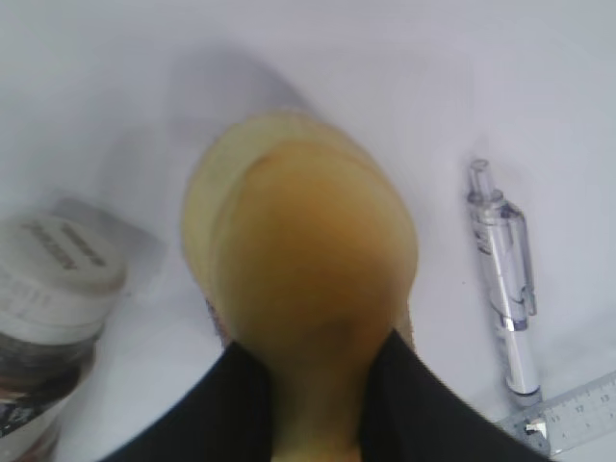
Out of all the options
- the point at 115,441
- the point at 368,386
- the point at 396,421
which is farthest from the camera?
the point at 115,441

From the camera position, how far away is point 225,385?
82mm

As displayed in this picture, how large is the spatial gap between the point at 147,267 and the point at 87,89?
2.11 inches

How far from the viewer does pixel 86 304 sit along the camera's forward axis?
0.107 meters

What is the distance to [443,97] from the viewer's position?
14.0cm

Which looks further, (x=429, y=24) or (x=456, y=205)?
(x=456, y=205)

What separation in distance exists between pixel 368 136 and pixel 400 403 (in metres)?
0.084

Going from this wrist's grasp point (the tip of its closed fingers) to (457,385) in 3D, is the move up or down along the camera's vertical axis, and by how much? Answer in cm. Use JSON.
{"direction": "down", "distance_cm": 3.5}

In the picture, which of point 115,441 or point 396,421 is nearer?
point 396,421

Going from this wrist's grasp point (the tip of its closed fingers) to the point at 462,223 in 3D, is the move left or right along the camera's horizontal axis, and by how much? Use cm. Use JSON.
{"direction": "right", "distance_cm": 4.9}

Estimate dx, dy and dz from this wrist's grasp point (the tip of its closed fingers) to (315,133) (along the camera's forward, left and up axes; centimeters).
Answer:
(1.6, 0.0, 5.5)

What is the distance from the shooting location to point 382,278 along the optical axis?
0.314 feet

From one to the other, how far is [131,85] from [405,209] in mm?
88

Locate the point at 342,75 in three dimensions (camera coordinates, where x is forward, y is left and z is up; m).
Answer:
(0.133, -0.009, 0.039)

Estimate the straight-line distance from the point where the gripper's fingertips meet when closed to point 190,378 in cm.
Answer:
6.6

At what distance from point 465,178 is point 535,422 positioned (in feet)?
0.354

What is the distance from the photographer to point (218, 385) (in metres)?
0.082

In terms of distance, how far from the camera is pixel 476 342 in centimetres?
17.9

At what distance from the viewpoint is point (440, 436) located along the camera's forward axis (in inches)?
2.61

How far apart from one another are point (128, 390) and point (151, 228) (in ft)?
0.200

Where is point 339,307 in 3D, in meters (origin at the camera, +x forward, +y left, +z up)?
(0.090, -0.006, -0.018)

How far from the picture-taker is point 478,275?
0.167 metres

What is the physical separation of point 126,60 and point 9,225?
0.049 metres

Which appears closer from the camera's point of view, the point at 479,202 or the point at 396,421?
the point at 396,421

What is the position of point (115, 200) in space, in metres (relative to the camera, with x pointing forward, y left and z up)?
(0.136, 0.055, 0.004)

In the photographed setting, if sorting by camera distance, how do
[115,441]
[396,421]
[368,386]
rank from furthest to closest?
[115,441]
[368,386]
[396,421]

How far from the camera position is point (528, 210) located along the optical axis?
0.160 meters
